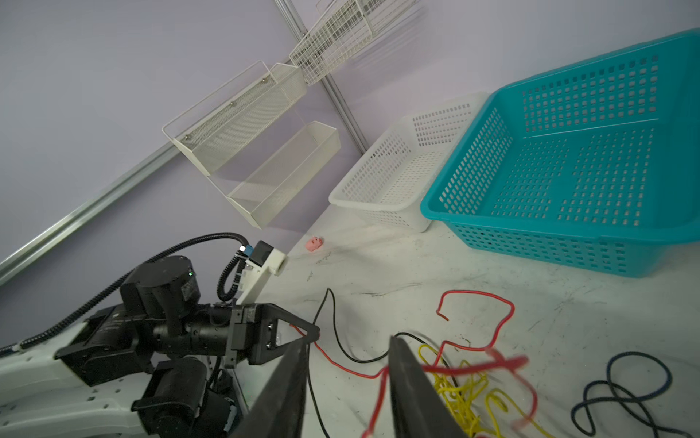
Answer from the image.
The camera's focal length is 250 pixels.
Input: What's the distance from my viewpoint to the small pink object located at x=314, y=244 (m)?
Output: 0.666
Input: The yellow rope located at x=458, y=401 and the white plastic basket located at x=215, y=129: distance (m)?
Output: 0.706
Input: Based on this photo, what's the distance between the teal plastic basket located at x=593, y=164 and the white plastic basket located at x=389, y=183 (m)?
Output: 0.398
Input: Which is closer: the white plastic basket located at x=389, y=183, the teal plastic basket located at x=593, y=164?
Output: teal plastic basket
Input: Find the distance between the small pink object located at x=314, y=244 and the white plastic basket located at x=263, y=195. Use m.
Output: 0.203
